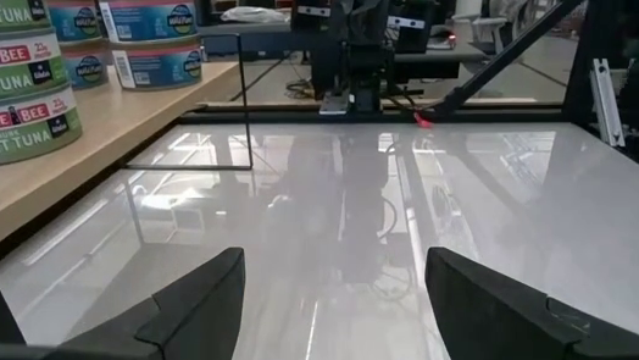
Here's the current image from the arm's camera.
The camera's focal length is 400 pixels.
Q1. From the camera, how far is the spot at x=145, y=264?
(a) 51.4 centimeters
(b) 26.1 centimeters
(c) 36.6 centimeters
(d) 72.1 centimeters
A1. (c)

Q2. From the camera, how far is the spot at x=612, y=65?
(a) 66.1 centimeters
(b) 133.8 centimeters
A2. (a)

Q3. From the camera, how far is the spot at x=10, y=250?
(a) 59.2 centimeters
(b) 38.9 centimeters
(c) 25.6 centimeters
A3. (b)

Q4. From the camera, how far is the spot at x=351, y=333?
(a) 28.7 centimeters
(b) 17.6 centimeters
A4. (a)

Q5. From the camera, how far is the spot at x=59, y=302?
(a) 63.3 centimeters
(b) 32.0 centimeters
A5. (b)

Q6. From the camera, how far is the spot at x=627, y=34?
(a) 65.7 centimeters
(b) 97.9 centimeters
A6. (a)

